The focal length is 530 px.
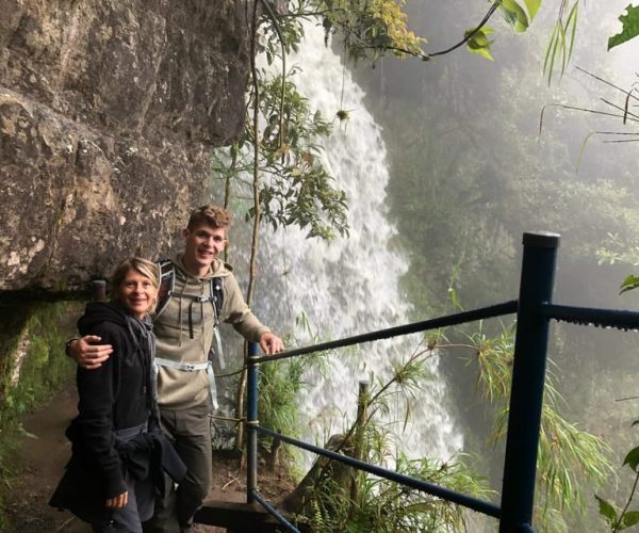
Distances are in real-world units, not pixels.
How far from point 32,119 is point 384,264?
1079cm

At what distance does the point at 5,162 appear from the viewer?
1.76m

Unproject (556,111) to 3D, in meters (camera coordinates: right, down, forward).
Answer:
(7.42, -4.85, 16.61)

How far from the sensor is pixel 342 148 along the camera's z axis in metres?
11.4

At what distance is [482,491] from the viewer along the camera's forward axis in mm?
2881

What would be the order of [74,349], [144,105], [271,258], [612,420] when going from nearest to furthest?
[74,349] < [144,105] < [271,258] < [612,420]

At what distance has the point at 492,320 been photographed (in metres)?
13.4

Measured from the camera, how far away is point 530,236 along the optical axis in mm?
897

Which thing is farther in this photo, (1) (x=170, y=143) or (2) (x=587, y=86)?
(2) (x=587, y=86)

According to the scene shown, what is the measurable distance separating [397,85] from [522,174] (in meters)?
4.38

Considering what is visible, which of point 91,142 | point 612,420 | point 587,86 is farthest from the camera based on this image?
point 587,86

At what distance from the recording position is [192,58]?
319 centimetres

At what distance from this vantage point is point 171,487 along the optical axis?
7.63 ft

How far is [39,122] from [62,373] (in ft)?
10.5

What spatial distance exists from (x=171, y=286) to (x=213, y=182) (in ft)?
20.8

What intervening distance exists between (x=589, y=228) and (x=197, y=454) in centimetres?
1523

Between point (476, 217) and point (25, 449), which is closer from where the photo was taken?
point (25, 449)

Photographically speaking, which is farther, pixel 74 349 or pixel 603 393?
pixel 603 393

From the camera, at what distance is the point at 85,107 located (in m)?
2.29

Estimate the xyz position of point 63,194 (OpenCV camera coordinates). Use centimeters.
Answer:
(-101, -28, 209)

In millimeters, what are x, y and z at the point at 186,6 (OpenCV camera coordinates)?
(-773, -1513, 3096)

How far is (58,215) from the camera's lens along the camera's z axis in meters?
2.09

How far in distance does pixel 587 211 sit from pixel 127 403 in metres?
15.6
